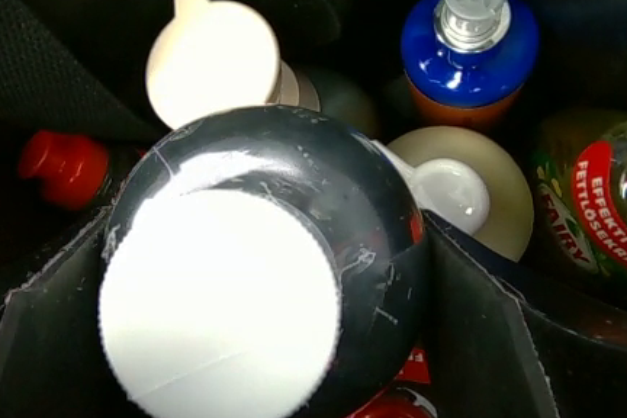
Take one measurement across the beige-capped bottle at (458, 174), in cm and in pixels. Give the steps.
Real size ≈ 6.4 cm
Edges: (399, 138), (533, 220)
Size in the image = √((533 - 399)² + (220 - 138)²) = 157 px
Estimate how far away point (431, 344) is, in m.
0.12
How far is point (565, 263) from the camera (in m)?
0.23
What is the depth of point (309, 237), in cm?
8.2
